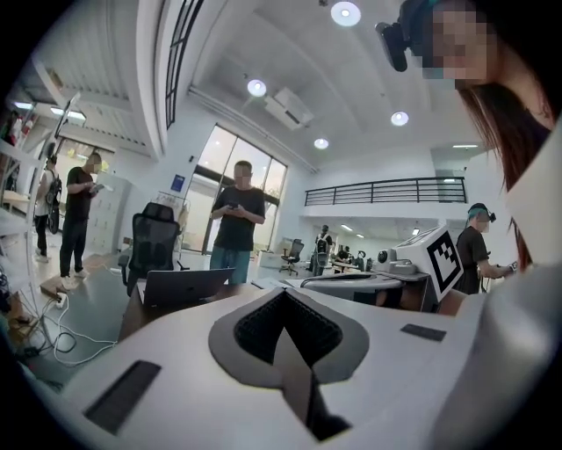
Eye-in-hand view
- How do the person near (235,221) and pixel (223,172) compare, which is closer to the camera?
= person near (235,221)
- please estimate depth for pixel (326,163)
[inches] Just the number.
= 237.3
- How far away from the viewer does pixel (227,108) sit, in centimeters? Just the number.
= 330.7
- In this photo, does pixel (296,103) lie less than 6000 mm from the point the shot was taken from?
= yes
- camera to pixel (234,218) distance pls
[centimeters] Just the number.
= 119.7
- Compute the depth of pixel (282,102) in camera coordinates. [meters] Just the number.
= 3.367
